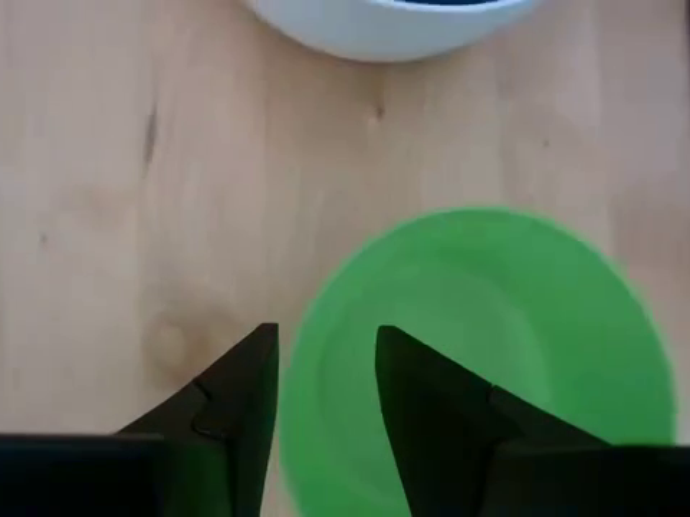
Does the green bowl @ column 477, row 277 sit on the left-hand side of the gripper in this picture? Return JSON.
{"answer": false}
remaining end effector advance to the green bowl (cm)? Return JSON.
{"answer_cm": 6.5}
